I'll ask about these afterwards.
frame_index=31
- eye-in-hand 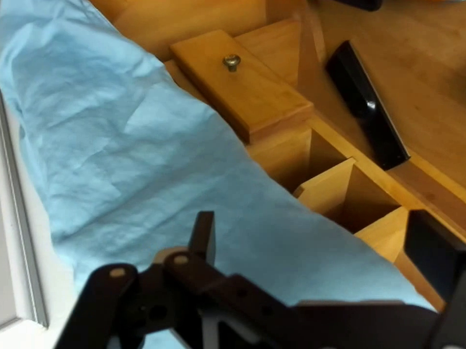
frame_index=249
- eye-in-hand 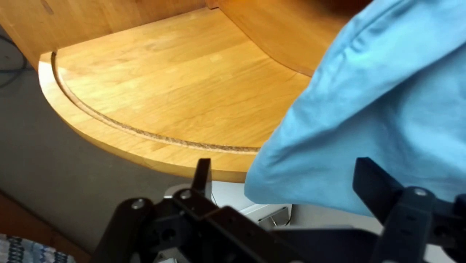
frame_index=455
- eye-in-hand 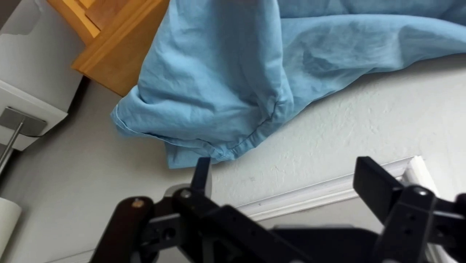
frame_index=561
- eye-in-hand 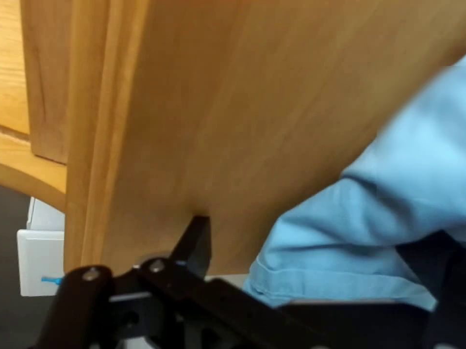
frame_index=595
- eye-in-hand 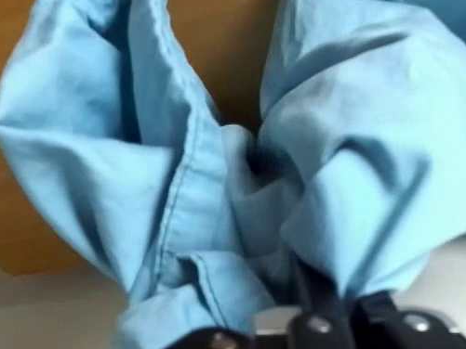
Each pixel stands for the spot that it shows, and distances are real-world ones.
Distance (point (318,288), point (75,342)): 38.5 centimeters
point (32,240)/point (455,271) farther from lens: point (32,240)
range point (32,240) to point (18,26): 18.7 centimeters
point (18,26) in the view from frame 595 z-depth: 36.7 centimeters
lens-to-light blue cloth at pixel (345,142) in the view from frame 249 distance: 16.7 centimeters
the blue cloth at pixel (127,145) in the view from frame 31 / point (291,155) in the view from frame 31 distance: 19.3 centimeters
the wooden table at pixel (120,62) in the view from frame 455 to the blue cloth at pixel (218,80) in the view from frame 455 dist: 12.0 centimeters
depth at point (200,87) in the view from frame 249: 29.6 centimeters
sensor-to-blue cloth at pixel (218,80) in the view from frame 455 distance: 29.5 centimeters
